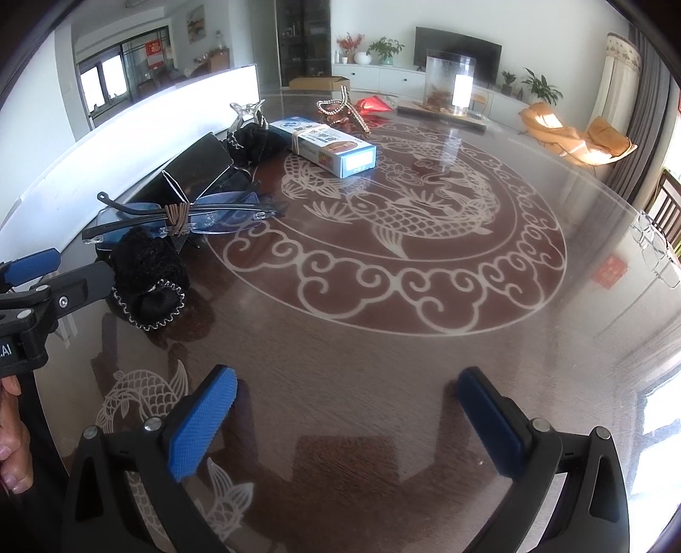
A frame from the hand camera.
<question>Could you tell me how far apart the spot at <537, 337> and the spot at <217, 115> really are (centimetres)?</question>
<answer>About 45.9 cm.</answer>
<question>I want to know how far the spot at <537, 337> is from the camera. I need it in centimetres.</question>
<answer>About 12.2 cm.</answer>
<question>How much distance separates the camera from the spot at <217, 115> (centimetres)?</question>
<answer>About 29.4 cm.</answer>
